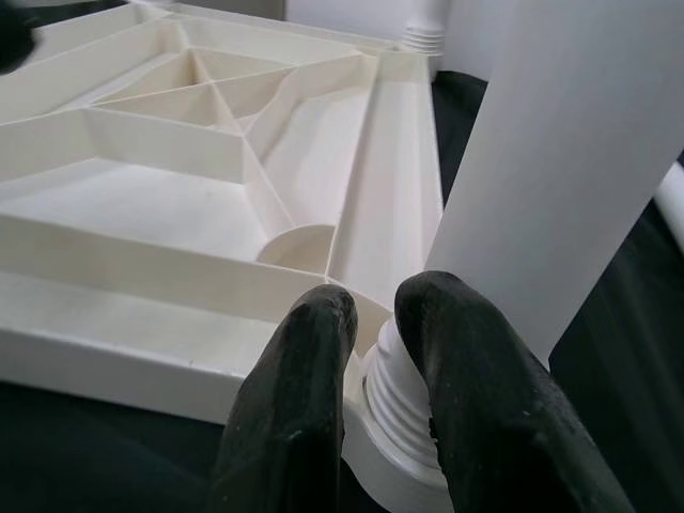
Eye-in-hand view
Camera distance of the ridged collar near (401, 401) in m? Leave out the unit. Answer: 0.103
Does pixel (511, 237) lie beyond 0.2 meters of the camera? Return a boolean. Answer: False
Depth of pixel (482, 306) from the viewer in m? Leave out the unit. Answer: 0.075
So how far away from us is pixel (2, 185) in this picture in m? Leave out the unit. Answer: 0.187
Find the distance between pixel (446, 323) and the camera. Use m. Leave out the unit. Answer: 0.076
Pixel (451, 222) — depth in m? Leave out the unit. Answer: 0.096
